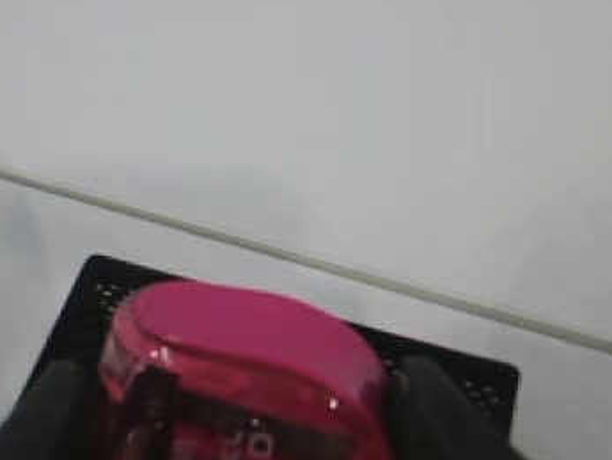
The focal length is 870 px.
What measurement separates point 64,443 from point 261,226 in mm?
186

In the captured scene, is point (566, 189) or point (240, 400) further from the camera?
point (566, 189)

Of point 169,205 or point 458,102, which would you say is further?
point 458,102

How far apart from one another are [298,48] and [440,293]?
0.364 ft

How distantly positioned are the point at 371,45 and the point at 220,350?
0.784 feet

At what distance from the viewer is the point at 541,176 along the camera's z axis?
0.959 feet

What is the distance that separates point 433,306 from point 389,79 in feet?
0.302

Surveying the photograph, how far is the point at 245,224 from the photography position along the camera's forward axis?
279mm

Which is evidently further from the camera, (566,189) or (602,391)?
(566,189)

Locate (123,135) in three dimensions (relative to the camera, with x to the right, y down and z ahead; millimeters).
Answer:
(-63, -33, 297)

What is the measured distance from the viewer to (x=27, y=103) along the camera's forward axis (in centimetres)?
30.4

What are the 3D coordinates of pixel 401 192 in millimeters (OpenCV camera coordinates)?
(31, -12, 287)

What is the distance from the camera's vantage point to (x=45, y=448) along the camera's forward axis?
0.091 metres

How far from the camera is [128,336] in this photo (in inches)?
4.05

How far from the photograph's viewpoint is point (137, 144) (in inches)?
11.62

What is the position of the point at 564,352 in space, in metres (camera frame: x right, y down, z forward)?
(0.074, 0.035, 0.258)

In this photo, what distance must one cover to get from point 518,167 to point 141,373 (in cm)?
21.6

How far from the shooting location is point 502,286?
0.884 feet

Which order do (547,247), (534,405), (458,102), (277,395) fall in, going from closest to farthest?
(277,395) < (534,405) < (547,247) < (458,102)

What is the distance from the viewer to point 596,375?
25.5 cm

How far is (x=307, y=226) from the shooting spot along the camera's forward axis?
0.279m

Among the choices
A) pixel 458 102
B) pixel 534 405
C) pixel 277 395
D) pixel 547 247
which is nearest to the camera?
pixel 277 395

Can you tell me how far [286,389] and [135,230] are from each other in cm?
18.4
